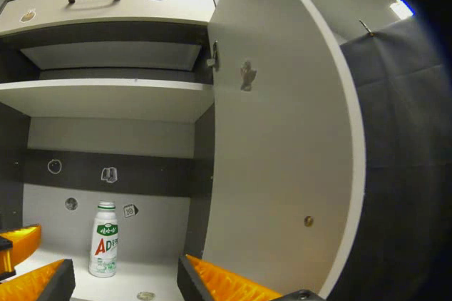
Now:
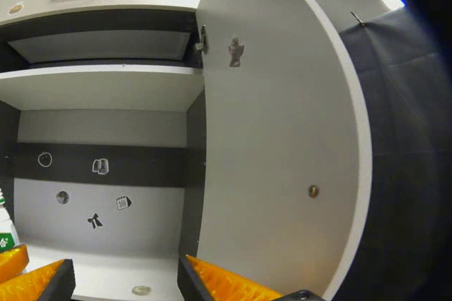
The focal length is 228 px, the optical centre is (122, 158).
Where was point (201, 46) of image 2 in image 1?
[212, 62]
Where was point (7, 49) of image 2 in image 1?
[19, 56]
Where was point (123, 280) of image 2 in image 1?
[128, 286]
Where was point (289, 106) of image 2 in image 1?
[293, 136]
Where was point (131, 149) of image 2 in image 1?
[139, 158]
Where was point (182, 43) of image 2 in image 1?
[193, 55]
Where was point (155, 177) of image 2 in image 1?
[162, 186]
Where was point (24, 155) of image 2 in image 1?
[34, 161]
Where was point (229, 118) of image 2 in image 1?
[237, 137]
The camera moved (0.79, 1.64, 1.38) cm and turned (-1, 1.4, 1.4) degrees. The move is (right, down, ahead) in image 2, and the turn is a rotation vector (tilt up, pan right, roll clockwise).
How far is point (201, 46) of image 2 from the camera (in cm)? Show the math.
In image 1: (212, 62)
Lens distortion: too large to triangulate
Estimated depth ≈ 33.0 cm
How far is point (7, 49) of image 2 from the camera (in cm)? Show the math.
In image 1: (19, 56)
Lens distortion: too large to triangulate
Estimated depth ≈ 50.6 cm
